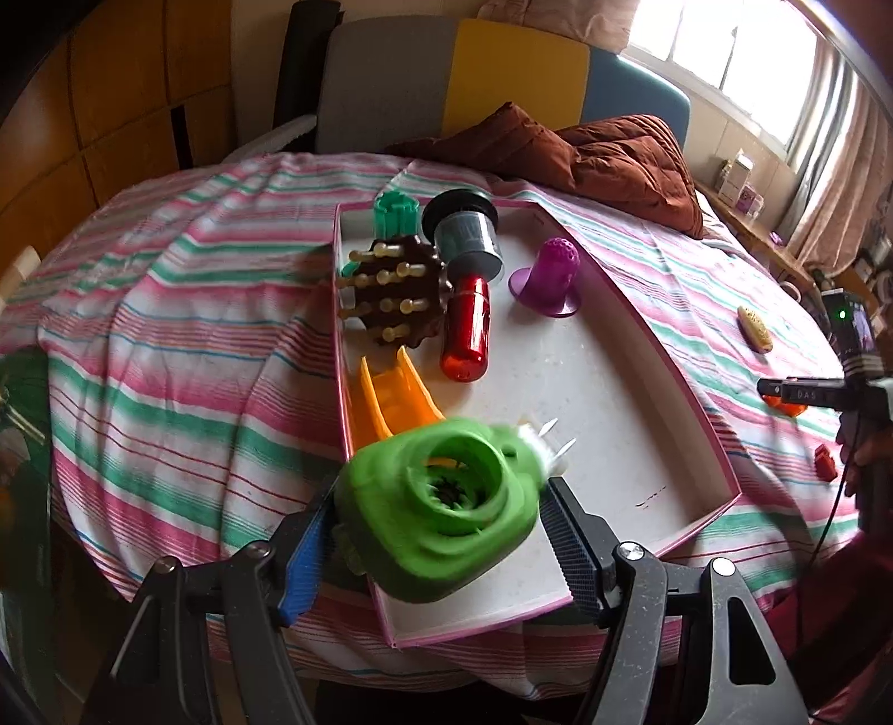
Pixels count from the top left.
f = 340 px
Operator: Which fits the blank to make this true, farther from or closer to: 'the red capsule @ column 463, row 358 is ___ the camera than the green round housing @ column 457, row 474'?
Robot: farther from
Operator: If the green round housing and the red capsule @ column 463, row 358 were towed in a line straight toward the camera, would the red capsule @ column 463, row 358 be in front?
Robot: no
